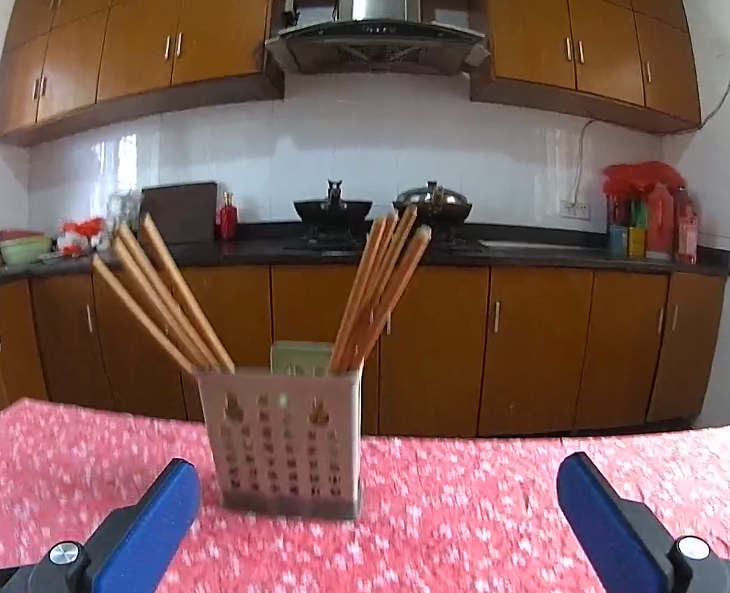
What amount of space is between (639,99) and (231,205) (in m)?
1.949

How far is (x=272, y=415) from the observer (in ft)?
1.071

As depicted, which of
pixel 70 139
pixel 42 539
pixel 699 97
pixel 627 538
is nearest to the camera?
pixel 627 538

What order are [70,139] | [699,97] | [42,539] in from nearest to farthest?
[42,539], [699,97], [70,139]

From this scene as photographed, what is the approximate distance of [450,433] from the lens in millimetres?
1579

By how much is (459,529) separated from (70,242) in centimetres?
224.2

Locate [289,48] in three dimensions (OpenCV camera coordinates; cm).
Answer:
(-31.5, -102.7, 154.6)

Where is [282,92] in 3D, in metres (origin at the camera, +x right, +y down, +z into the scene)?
(-0.398, -0.984, 1.878)

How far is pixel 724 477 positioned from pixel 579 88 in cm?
168.6

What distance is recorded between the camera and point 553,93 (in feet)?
5.253

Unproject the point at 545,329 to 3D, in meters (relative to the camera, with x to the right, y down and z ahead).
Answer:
(0.667, 0.112, 1.495)

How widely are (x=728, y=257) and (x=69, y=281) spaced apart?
2839 millimetres

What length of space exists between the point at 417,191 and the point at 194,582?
5.231 ft

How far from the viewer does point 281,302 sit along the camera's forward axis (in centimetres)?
148.9

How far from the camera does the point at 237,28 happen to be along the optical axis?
1.496 meters

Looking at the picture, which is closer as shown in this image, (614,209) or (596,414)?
(596,414)

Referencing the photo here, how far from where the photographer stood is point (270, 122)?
1.930 metres

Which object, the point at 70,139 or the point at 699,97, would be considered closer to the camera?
the point at 699,97

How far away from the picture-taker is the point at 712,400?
1483 mm

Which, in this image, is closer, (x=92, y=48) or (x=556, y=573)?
(x=556, y=573)

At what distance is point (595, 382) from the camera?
1530 millimetres

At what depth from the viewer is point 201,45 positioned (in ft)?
4.949

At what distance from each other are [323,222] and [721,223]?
1805 millimetres
